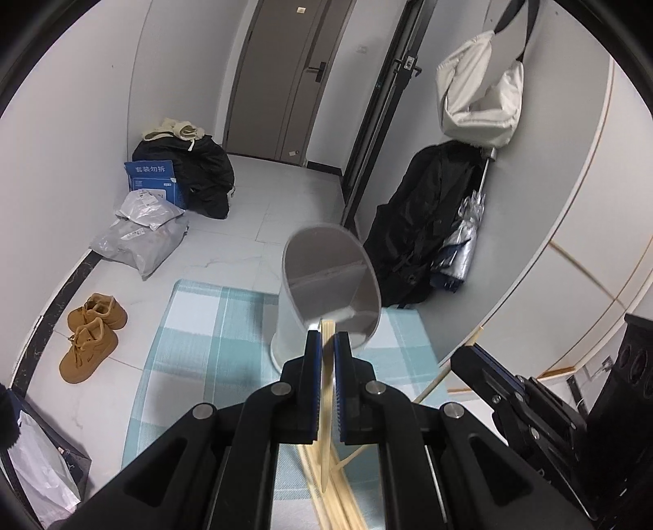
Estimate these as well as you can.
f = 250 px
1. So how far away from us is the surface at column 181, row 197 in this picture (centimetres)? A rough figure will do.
approx. 110 centimetres
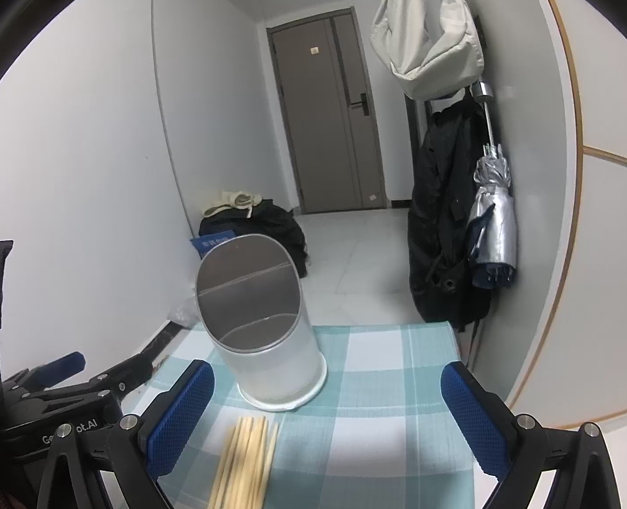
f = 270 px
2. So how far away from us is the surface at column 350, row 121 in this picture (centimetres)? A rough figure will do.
approx. 224 centimetres
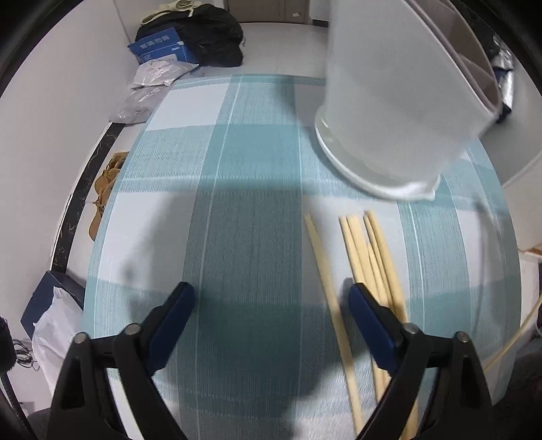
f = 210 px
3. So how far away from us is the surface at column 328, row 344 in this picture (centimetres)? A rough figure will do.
approx. 10 centimetres
